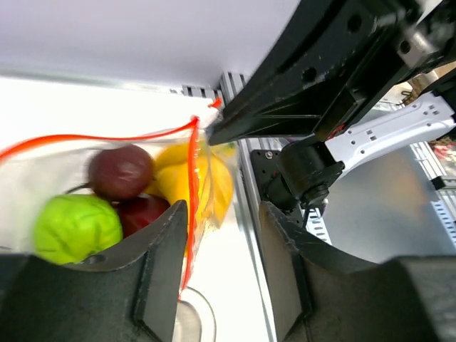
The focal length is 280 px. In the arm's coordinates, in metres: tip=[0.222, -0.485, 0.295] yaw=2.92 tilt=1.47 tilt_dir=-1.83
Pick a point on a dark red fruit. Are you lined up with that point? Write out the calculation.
Dark red fruit: pixel (119, 171)
Spot straight below the gripper: (162, 298)
Gap right in the image ~ -0.071 m
Gap up in the image ~ 0.080 m
Image right, in the arm's axes = (cos(yaw), sin(yaw)) = (cos(2.92), sin(2.92)) = (-0.976, 0.220)
Image up, in the arm's axes = (-sin(yaw), cos(yaw)) = (-0.220, -0.976)
Move = gap right * image right + gap up * image up = -0.071 * (-0.976, 0.220) + 0.080 * (-0.220, -0.976) = (0.052, -0.094) m
Target = tip + move = (0.222, -0.485) + (0.052, -0.094) = (0.274, -0.579) m
Distance to move = sqrt(0.052**2 + (-0.094)**2) = 0.107 m
Lined up (within 0.02 m)? 0.107 >= 0.02, so no
